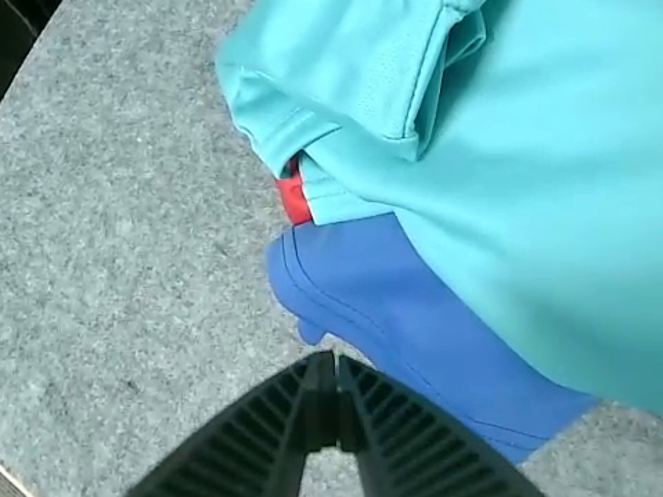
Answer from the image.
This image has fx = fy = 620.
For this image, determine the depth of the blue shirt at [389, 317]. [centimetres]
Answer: 23.3 centimetres
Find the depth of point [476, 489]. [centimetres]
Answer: 8.8 centimetres
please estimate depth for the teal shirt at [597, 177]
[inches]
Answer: 7.0 inches
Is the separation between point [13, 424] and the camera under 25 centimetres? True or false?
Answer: false
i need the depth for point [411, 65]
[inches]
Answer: 7.2 inches
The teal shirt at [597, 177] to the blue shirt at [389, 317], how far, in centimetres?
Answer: 9.1 centimetres
